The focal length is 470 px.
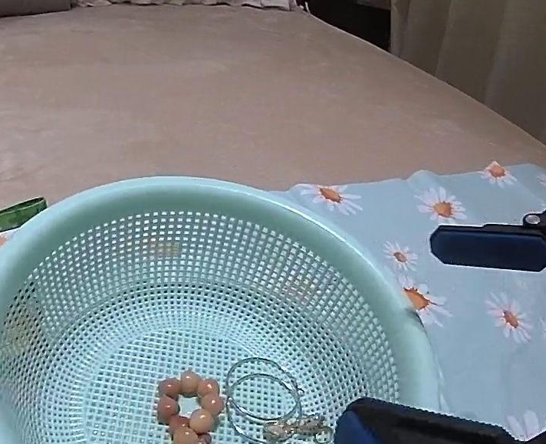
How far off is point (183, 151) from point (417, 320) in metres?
0.312

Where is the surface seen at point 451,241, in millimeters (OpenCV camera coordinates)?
(80, 7, 199)

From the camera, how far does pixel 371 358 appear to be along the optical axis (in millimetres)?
237

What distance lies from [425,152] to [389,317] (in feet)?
1.400

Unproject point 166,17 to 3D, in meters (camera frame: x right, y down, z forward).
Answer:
(-0.234, -0.514, 1.079)

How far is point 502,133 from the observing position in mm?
833

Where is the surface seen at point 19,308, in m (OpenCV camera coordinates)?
(-0.113, 0.038, 0.187)

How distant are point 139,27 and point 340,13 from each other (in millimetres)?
1026

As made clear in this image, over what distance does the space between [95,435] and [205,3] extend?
1.360 meters

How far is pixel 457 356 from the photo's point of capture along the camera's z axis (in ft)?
1.048

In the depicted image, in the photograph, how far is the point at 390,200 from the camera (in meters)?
0.476

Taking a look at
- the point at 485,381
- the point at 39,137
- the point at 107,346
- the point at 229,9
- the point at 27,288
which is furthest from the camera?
the point at 229,9

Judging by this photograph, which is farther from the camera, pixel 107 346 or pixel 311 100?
pixel 311 100

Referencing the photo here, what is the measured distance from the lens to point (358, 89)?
791 mm

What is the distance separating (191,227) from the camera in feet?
0.888

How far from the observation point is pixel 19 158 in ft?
1.340

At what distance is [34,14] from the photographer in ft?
3.470

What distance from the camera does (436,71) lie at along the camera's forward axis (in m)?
1.654

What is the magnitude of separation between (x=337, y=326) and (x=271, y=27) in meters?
1.012

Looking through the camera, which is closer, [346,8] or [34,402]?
[34,402]

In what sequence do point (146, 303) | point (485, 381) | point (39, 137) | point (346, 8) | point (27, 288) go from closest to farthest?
point (27, 288) → point (146, 303) → point (485, 381) → point (39, 137) → point (346, 8)

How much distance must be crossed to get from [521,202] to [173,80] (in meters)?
0.505

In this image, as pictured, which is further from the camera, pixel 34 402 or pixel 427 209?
pixel 427 209
